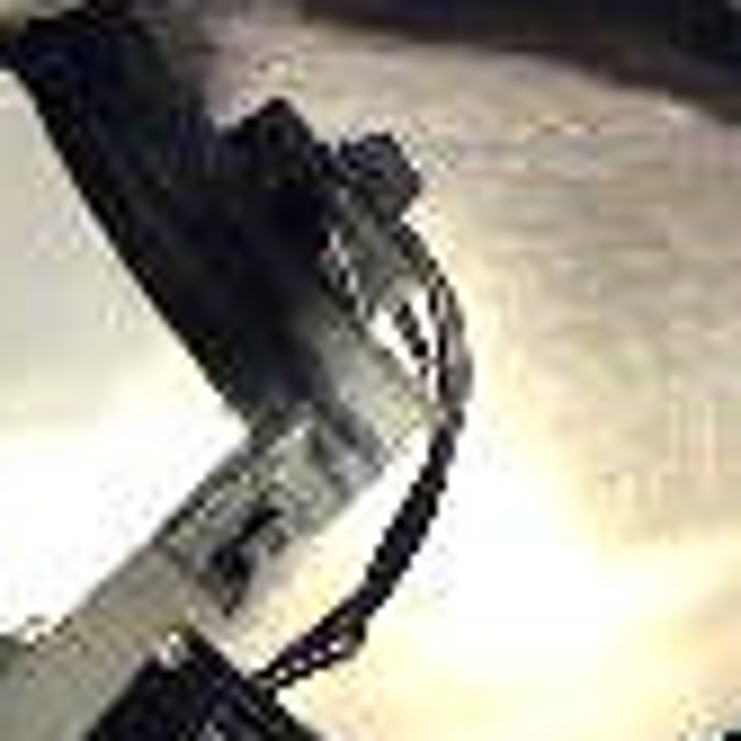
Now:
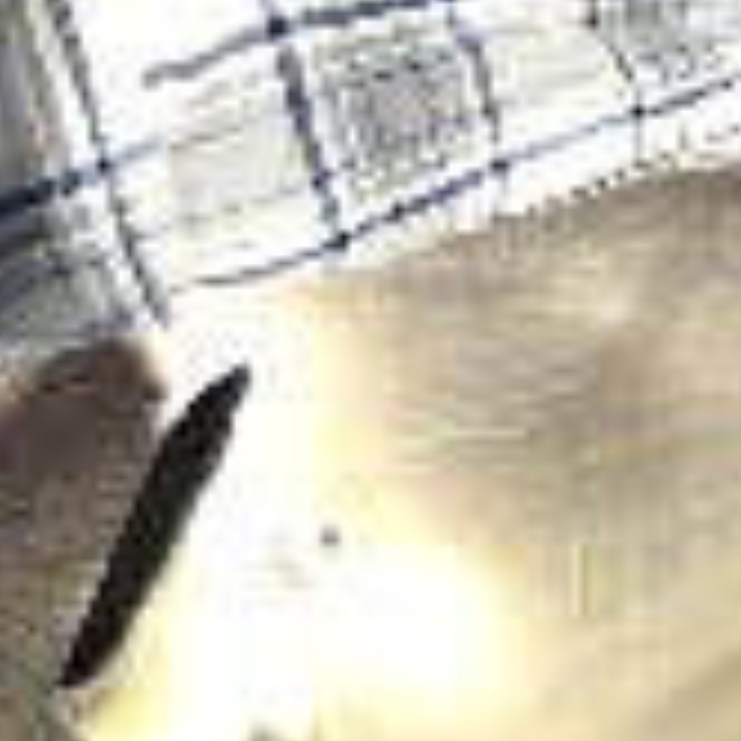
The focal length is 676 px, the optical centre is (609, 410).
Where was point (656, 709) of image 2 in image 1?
[655, 599]
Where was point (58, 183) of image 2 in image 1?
moved
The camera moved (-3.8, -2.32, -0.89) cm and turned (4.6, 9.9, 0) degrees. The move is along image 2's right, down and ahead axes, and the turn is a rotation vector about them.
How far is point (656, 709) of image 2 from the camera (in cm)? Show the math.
Match in image 1: (655, 599)
Lens distortion: too large to triangulate
Estimated depth: about 22.1 cm
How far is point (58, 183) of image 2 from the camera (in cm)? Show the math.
Match in image 1: it moved, so can't triangulate
Estimated depth: about 6.4 cm
